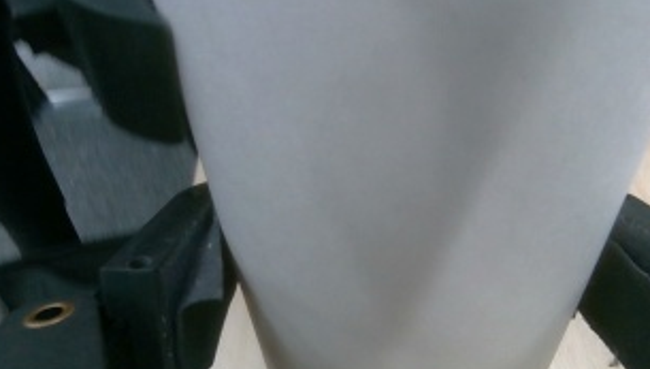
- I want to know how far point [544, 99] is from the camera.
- ~1.8 inches.
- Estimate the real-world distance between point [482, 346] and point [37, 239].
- ~18.6 inches.
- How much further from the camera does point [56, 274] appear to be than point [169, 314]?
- ~13.0 inches.
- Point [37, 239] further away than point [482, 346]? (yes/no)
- Yes.
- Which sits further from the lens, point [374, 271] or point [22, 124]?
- Point [22, 124].
